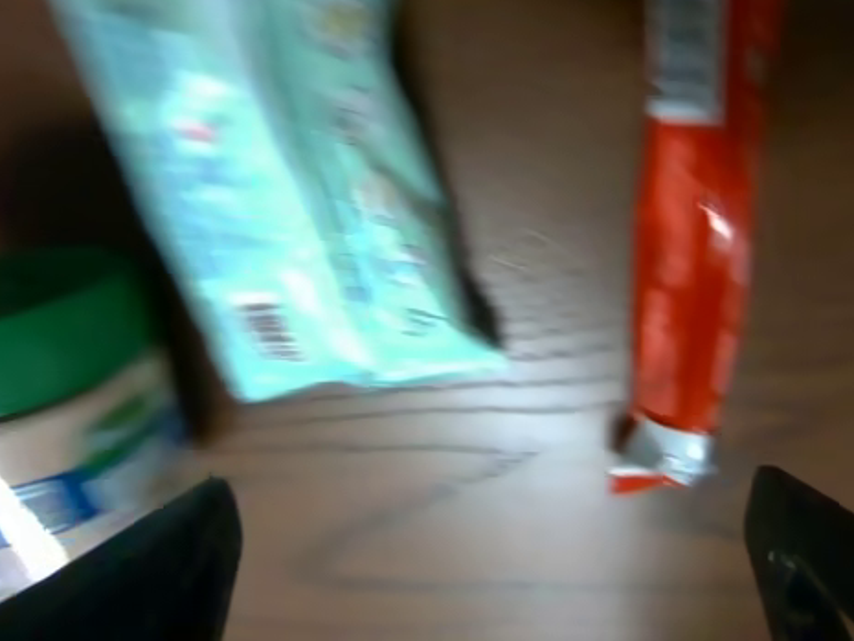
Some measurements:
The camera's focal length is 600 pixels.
### Would shifting the red tube a little to the right in the picture bring it closer to the teal pack there?
no

### Laying a cloth over one half of the frame, right or left, which half leaves the teal pack uncovered?
right

### Moving a pointer rightward across the image, is the green-lidded jar reached after the red tube?
no

### If the gripper ignored the item closer to the image's top edge, which of the teal pack or the green-lidded jar would it pick?
the green-lidded jar

### If air were blown at the green-lidded jar from the photo's middle outward, which way would the green-lidded jar be pushed, right or left?
left

